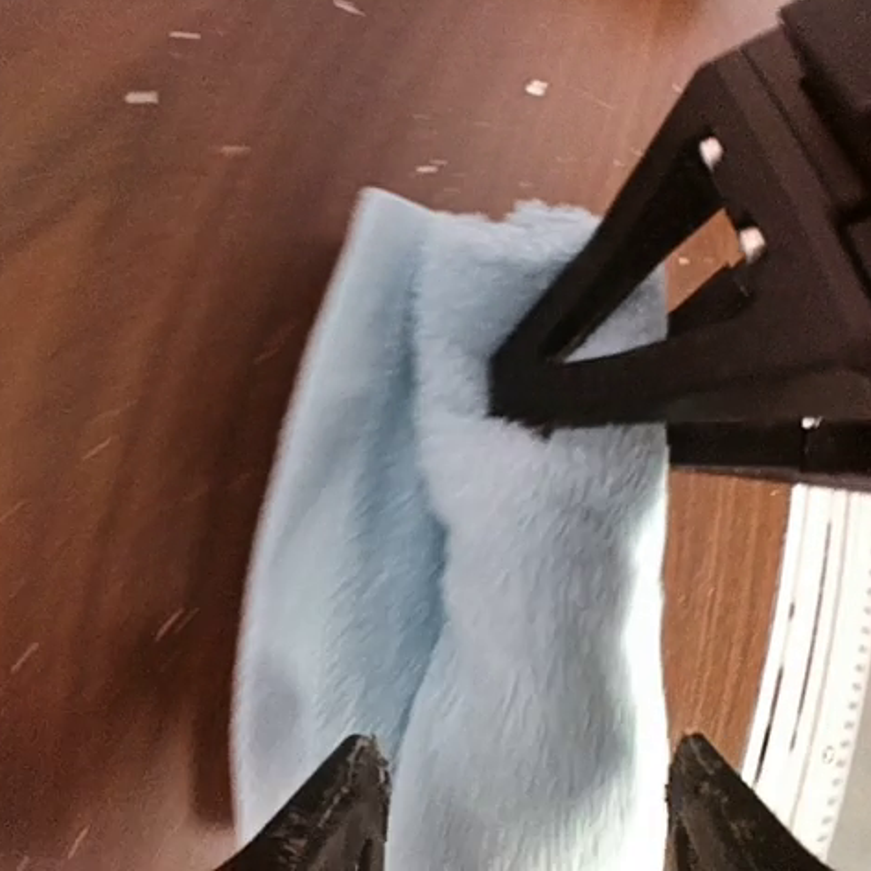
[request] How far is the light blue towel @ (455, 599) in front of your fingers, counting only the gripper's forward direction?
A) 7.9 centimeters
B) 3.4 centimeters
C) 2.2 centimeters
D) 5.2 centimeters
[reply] B) 3.4 centimeters
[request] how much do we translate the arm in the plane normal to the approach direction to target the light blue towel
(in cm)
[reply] Left by 1.4 centimeters and up by 1.0 centimeters.
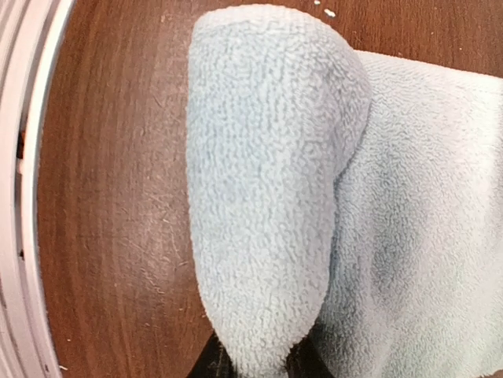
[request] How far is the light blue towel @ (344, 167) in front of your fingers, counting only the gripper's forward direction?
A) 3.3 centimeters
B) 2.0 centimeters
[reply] B) 2.0 centimeters
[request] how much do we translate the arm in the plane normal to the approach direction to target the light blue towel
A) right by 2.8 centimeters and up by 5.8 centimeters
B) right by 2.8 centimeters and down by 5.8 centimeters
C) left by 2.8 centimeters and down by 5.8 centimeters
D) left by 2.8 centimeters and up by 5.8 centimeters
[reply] A) right by 2.8 centimeters and up by 5.8 centimeters
